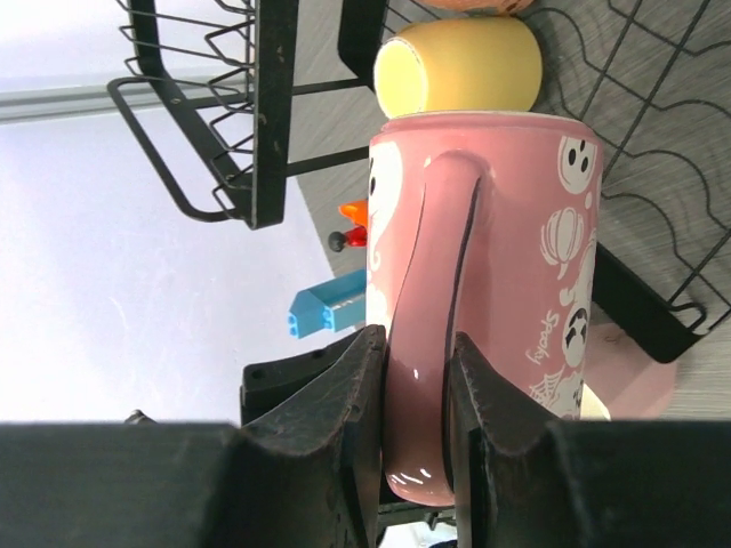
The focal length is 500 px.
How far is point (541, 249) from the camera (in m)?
0.149
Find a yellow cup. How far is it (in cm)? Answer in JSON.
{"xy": [458, 63], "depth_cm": 31.8}
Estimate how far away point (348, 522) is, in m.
0.083
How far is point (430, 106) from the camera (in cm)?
32.1
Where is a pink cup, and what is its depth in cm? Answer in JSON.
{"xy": [484, 177], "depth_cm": 14.3}
